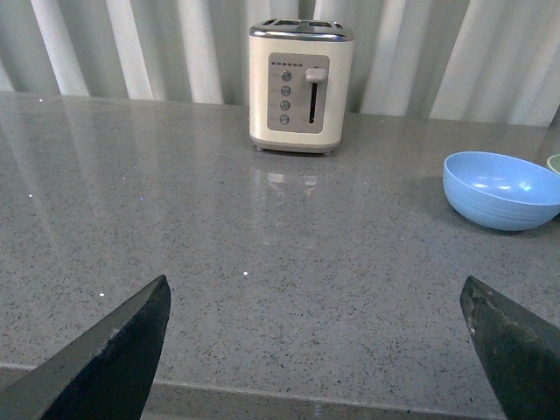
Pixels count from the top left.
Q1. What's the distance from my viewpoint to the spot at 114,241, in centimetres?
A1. ~37 centimetres.

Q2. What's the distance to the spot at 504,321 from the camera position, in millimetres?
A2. ~83 millimetres.

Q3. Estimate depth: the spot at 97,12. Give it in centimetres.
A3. ~75 centimetres.

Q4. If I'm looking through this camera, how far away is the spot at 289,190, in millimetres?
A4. ~477 millimetres.

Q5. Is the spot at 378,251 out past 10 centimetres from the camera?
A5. Yes.

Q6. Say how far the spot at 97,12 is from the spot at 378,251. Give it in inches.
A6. ~31 inches.

